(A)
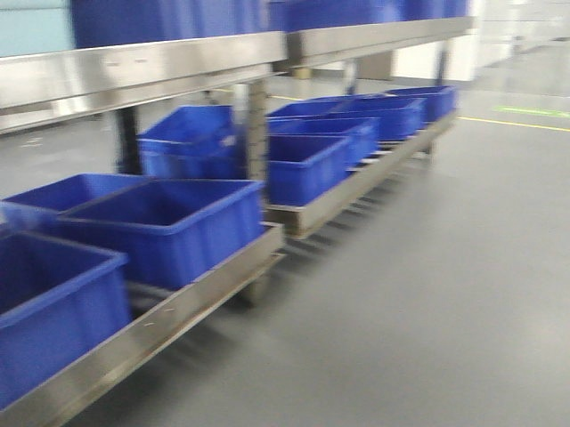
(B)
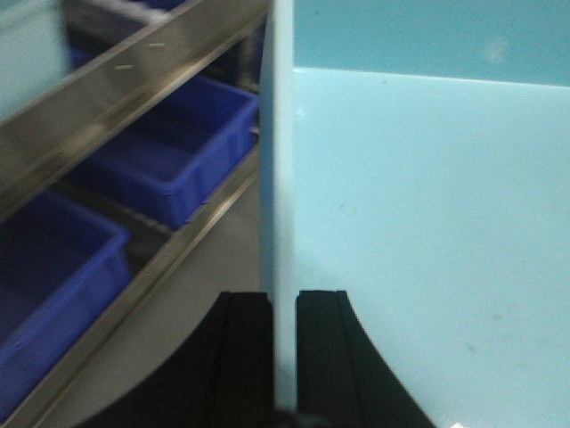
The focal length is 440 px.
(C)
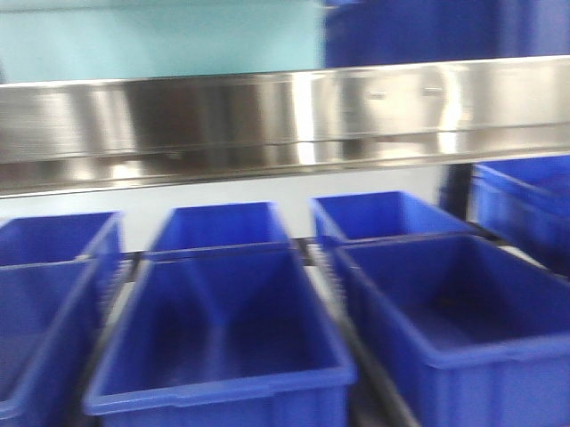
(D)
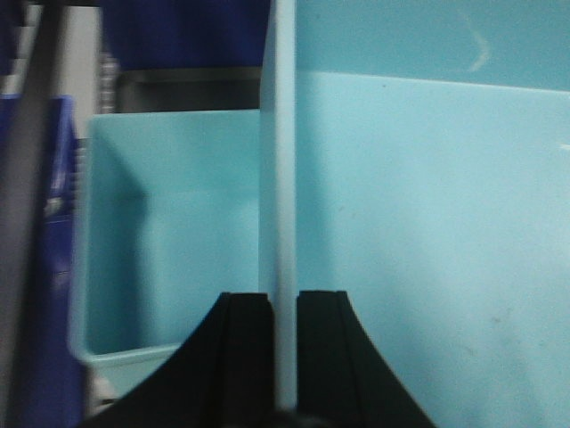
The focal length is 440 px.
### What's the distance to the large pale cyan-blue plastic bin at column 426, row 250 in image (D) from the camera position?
21.3 cm

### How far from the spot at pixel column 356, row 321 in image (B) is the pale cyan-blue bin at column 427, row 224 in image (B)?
13.3 cm

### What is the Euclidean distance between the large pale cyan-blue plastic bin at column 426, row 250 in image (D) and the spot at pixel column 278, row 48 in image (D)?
12.2 cm

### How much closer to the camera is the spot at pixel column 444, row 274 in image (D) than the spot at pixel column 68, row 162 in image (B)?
32.6 cm

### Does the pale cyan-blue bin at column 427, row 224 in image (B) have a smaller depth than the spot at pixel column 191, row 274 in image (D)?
yes

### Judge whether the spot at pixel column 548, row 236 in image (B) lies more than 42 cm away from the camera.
no

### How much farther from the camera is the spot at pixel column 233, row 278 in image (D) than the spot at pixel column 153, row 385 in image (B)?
36.2 cm

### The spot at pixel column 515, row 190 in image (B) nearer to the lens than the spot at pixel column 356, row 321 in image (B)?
no

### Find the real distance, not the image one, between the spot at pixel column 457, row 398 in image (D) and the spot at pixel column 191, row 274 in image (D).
28.9 cm

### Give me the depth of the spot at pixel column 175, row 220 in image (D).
46.8 cm

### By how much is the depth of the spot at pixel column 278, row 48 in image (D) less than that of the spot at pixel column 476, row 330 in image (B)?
4.1 cm

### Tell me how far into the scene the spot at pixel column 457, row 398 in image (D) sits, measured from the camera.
20.0 cm

